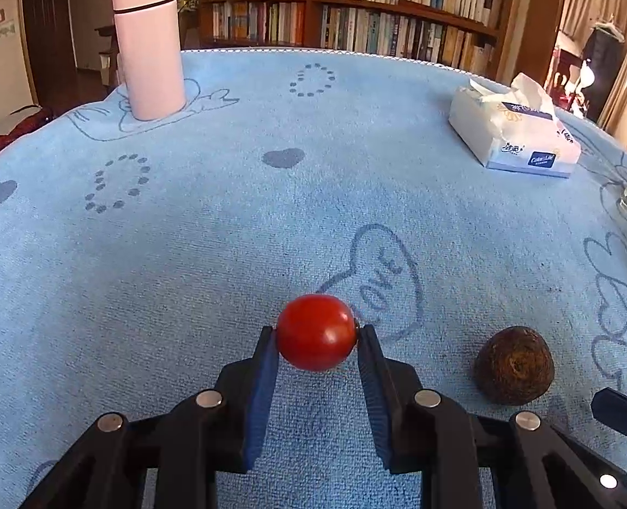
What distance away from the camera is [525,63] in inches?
38.11

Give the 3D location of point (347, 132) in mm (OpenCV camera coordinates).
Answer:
(30, -108, 282)

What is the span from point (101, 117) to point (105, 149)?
0.076m

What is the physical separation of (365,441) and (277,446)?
3.6cm

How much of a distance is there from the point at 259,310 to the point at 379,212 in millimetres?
102

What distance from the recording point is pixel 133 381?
12.7 centimetres

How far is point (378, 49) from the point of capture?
1.175 metres

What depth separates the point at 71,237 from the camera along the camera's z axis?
0.170m

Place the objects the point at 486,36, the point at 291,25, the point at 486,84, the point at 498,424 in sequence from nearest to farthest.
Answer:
the point at 498,424 < the point at 486,84 < the point at 486,36 < the point at 291,25

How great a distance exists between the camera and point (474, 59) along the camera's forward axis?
0.949 meters

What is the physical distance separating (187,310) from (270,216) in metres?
0.078

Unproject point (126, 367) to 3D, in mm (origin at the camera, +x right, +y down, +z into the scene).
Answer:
(-86, 52, 131)

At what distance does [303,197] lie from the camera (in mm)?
216

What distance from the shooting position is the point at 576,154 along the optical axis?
0.841 feet

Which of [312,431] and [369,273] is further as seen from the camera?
[369,273]

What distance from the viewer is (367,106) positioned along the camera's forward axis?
323 millimetres

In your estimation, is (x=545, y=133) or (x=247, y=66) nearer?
(x=545, y=133)

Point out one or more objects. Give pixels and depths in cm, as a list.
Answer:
- small red tomato (317,332): 10.9 cm
- pink flask (150,49): 25.0 cm
- bench (212,228): 19.2 cm
